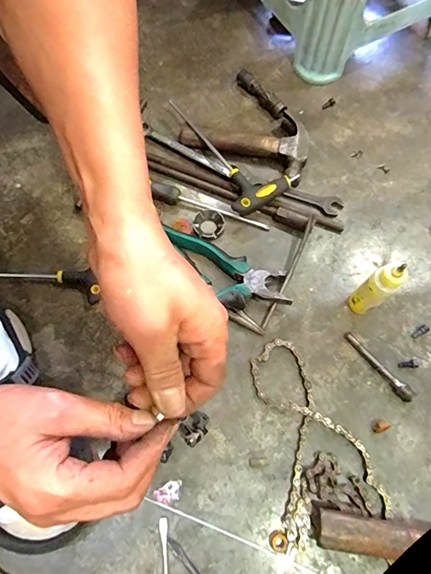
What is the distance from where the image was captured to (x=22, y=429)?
232 millimetres

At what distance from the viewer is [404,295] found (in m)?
0.494

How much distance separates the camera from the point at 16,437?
22.8 cm

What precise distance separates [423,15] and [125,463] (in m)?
0.734

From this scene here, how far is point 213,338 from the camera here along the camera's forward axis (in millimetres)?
255

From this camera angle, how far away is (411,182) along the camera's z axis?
1.826ft

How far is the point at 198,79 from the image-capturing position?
61.8 cm

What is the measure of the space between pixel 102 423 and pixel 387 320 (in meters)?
0.365

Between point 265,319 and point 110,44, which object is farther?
point 265,319

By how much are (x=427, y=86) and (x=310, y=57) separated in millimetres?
188

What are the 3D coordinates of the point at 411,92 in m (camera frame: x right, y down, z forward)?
(0.297, -0.294, 0.611)

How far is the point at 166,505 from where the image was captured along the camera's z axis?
0.411 metres

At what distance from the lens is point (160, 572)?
1.277ft

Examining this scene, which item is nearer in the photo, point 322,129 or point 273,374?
point 273,374

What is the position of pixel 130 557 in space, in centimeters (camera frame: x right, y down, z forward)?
(-8.3, 26.4, 39.5)

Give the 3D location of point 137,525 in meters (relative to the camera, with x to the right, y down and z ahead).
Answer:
(-0.078, 0.238, 0.404)

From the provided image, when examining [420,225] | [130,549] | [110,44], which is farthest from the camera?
[420,225]

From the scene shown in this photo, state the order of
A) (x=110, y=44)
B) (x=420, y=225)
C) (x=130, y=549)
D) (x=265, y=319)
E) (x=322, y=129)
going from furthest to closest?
(x=322, y=129) → (x=420, y=225) → (x=265, y=319) → (x=130, y=549) → (x=110, y=44)

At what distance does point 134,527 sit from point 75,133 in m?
0.369

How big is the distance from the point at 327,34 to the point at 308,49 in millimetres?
35

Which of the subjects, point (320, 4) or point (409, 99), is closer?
point (320, 4)

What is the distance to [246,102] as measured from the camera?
0.602 metres

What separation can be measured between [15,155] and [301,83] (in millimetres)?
438
